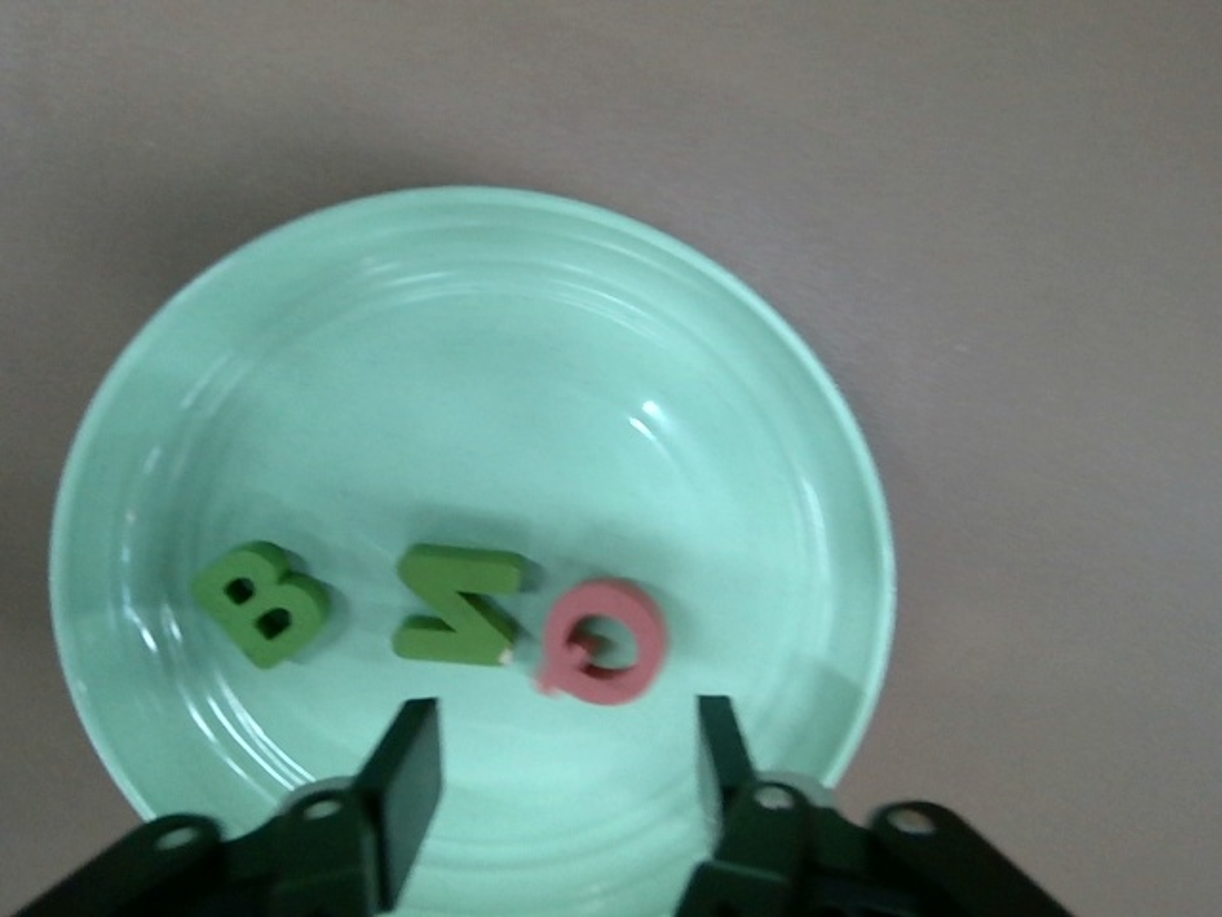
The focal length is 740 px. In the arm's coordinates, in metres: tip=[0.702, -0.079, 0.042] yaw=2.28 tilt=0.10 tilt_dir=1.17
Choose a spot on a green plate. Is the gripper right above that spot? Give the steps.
Green plate: pixel (478, 367)
Going straight down, the gripper lands at: (568, 674)
Gap right in the image ≈ -0.020 m
Gap up in the image ≈ 0.078 m
Image right, in the arm's axes = (cos(yaw), sin(yaw)) = (cos(2.28), sin(2.28)) = (-0.651, 0.759)
Image up, in the arm's axes = (-sin(yaw), cos(yaw)) = (-0.759, -0.651)
Move = gap right × image right + gap up × image up = -0.020 × (-0.651, 0.759) + 0.078 × (-0.759, -0.651) = (-0.046, -0.066) m
Target = tip + move = (0.702, -0.079) + (-0.046, -0.066) = (0.656, -0.145) m
Distance to move = √((-0.046)² + (-0.066)²) = 0.080 m
Lined up (within 0.02 m)? 0.080 ≥ 0.02, so no
